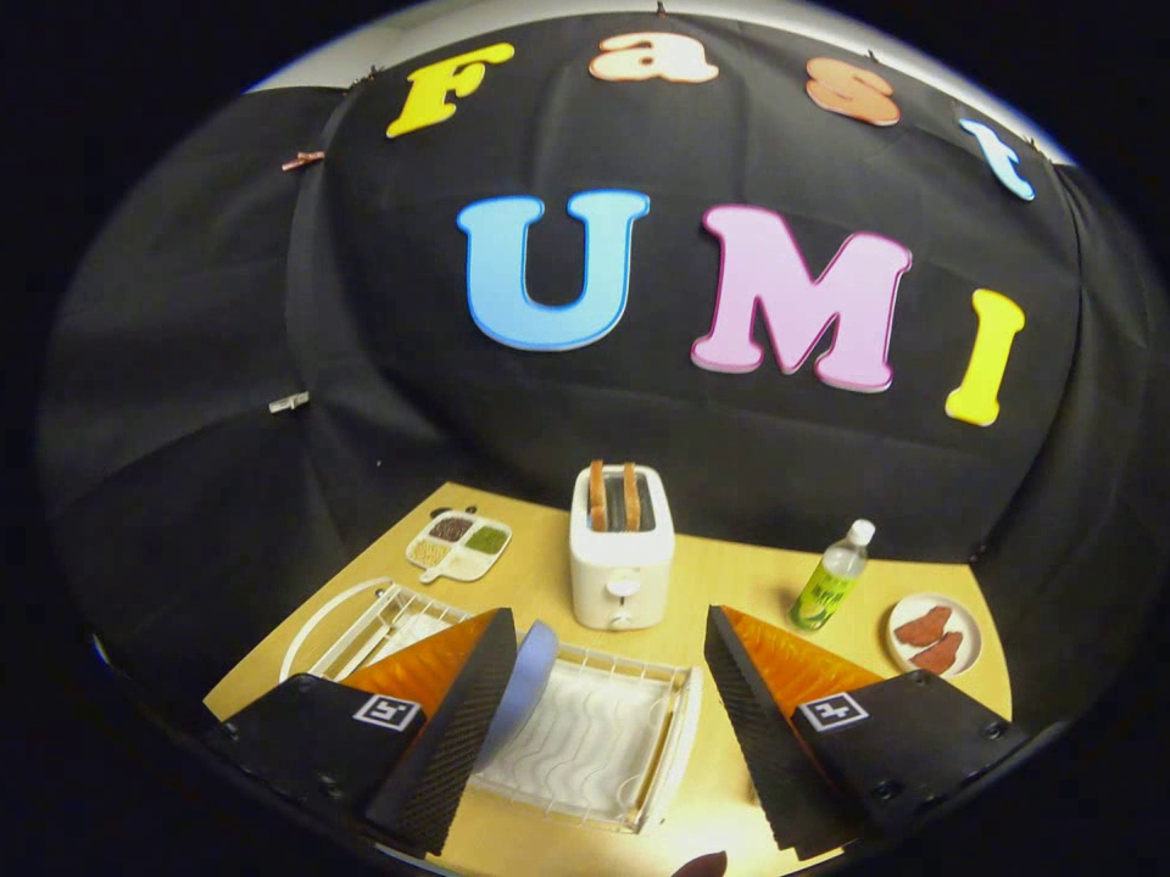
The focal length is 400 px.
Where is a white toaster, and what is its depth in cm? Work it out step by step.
Position in the image: (622, 548)
Edges: (569, 546), (674, 546)
Size in pixels = 674 - 569 = 105 px
Actual size ≈ 11.6 cm
Depth = focal length * actual size / size in pixels = 400 * 11.6 / 105 = 44.2 cm
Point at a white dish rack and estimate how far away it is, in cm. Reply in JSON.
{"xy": [591, 741], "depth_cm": 31.5}
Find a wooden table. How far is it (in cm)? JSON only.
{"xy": [731, 585], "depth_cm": 56.5}
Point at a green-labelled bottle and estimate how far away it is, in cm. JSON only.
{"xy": [833, 577], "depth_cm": 41.3}
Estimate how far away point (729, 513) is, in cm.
71.9
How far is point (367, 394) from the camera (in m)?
0.73
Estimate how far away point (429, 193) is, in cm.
51.6
